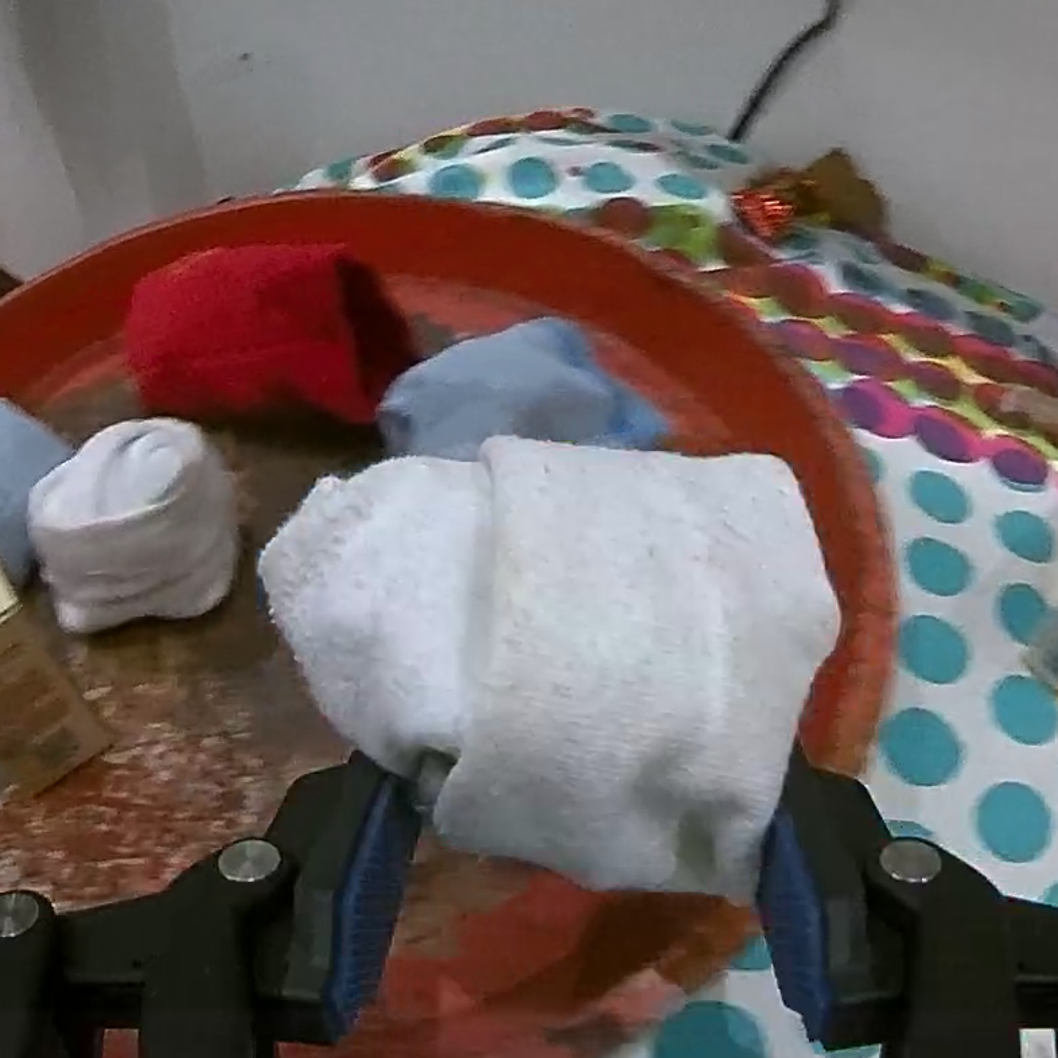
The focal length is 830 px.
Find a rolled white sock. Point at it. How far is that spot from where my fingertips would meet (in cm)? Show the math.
Where the fingertips would meet: pixel (580, 722), depth ~ 12.9 cm
Rolled white sock: pixel (578, 641), depth ~ 8.5 cm
Ahead = object depth - fingertip depth = 8.5 - 12.9 = -4.4 cm
Right of the fingertips ~ -0.1 cm
Down from the fingertips ~ -2.1 cm
Total distance = sqrt(ahead**2 + right**2 + down**2) = sqrt((-4.4)**2 + (-0.1)**2 + (-2.1)**2) = 4.9 cm
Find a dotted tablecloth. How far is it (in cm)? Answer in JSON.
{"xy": [1007, 816], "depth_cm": 22.9}
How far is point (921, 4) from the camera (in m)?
0.342
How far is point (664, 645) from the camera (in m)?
0.089
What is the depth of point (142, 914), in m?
0.068
